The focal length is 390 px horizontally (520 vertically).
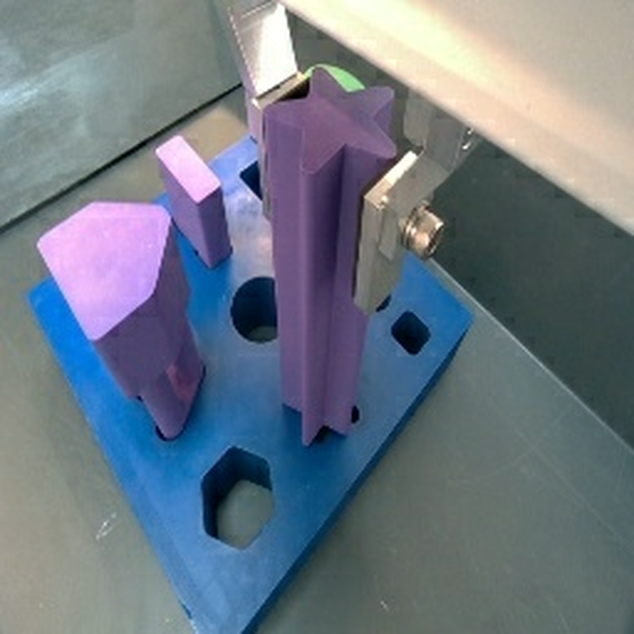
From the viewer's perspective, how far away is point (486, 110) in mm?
71

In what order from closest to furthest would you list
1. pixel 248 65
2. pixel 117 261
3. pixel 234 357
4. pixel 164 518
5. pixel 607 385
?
pixel 248 65 < pixel 117 261 < pixel 164 518 < pixel 234 357 < pixel 607 385

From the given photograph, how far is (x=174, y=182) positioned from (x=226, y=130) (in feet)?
0.63

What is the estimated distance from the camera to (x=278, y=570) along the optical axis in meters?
0.20

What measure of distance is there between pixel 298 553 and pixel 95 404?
0.467ft

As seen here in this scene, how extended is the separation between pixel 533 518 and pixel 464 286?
0.500 ft

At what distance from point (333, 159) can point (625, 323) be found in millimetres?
269

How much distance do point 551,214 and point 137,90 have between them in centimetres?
40.4

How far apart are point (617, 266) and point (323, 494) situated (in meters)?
0.23

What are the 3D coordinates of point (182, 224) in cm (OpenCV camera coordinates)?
(-9.8, -5.3, 29.5)

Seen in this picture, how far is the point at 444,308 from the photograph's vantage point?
28.0 cm

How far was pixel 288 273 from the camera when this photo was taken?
152mm

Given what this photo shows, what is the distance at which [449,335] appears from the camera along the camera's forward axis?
27.1 cm

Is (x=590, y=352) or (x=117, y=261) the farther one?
(x=590, y=352)

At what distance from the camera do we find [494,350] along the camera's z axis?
32.5cm

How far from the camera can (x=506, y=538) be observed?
0.26m

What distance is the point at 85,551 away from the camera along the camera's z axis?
9.85 inches

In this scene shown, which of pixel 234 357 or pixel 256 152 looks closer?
pixel 234 357

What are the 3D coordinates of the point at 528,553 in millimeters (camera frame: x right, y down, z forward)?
(148, 120, 259)

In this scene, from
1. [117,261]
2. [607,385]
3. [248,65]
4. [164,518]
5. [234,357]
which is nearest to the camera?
[248,65]

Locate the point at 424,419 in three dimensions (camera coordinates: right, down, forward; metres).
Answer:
(0.088, 0.060, 0.297)

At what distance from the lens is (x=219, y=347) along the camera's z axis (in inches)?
10.24

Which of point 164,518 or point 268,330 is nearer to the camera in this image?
point 164,518
